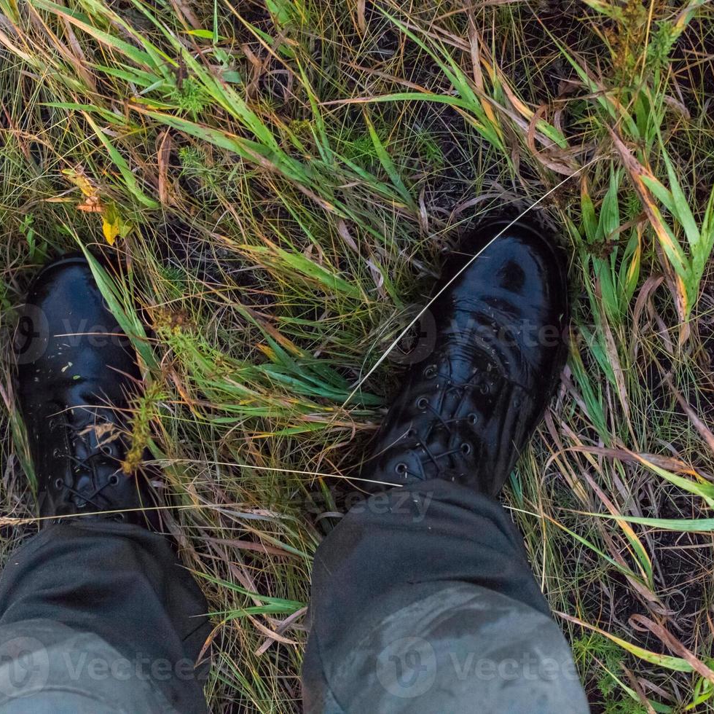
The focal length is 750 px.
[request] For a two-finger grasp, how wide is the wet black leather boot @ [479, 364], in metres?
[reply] 0.105 m
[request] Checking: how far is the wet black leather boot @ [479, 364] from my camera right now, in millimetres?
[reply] 557 mm
